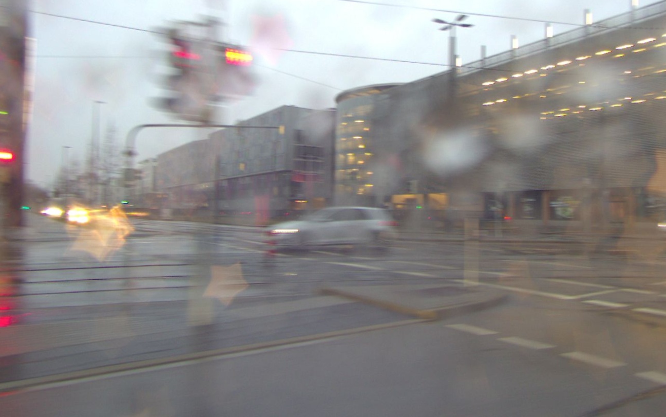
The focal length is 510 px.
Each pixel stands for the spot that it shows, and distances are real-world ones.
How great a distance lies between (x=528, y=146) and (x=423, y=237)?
51072 mm

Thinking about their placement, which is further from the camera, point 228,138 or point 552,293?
point 552,293

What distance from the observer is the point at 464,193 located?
77480mm

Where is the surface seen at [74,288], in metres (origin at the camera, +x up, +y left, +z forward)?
(-1.22, 4.10, 8.00)

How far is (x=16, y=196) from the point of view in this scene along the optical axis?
2797 cm

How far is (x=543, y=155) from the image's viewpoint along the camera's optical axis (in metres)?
65.8

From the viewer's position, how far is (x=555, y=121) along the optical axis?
210 ft

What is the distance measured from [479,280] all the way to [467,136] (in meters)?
70.3

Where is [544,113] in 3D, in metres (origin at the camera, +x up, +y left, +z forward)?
(11.84, -27.32, 65.53)

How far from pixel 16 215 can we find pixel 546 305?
29.6 meters

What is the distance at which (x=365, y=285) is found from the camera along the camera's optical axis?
8.12 m

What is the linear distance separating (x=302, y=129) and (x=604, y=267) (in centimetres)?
2192

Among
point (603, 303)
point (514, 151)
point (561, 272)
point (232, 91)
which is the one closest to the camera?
point (232, 91)

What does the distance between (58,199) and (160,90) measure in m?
69.4

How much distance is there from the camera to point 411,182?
101 ft

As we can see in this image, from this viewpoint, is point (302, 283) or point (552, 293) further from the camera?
point (302, 283)

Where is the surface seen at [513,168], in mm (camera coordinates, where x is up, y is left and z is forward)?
(5250, -24847, 69713)

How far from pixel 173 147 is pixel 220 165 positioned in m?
0.57

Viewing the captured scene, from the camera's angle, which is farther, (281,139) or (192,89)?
(281,139)

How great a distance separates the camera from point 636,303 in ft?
24.6

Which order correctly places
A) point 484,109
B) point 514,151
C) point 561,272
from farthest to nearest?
point 484,109
point 514,151
point 561,272

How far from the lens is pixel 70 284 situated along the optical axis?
8.22 meters

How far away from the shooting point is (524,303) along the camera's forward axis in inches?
300
